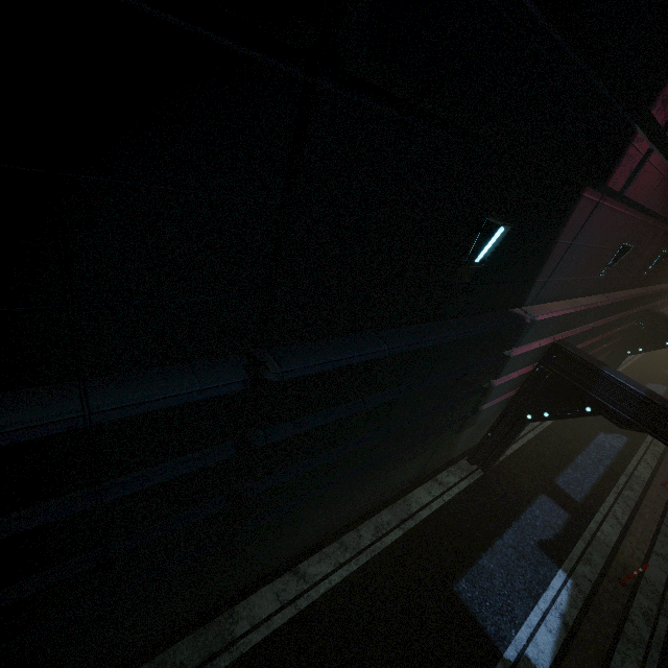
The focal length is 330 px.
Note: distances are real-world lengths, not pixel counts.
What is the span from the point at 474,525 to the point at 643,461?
405 inches

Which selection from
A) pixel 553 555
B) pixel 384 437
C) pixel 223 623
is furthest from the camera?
pixel 553 555

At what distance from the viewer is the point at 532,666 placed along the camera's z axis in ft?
22.5

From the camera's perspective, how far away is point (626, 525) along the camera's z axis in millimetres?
10828

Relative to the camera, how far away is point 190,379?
2.75 m

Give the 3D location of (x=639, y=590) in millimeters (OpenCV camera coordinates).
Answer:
(8234, 6911, 9008)

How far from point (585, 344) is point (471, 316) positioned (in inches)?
366

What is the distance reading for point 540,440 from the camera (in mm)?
13250

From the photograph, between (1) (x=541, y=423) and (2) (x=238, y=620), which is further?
(1) (x=541, y=423)

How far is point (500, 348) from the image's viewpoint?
651cm

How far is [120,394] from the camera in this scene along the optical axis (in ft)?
8.02

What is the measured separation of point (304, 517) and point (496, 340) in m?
4.59

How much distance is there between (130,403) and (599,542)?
13.3 metres

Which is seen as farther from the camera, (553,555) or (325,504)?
(553,555)

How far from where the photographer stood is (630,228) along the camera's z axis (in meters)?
7.71

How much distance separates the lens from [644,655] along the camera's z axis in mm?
7629

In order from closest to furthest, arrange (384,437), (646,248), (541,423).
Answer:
(384,437), (646,248), (541,423)

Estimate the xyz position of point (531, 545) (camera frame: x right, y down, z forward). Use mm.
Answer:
(5459, 5834, 9219)

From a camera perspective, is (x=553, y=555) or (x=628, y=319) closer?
(x=553, y=555)

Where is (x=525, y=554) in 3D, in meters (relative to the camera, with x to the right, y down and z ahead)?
(5.12, 5.90, 8.92)

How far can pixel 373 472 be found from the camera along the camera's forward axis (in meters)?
6.37

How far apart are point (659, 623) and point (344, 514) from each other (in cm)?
853

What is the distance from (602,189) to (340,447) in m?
5.62
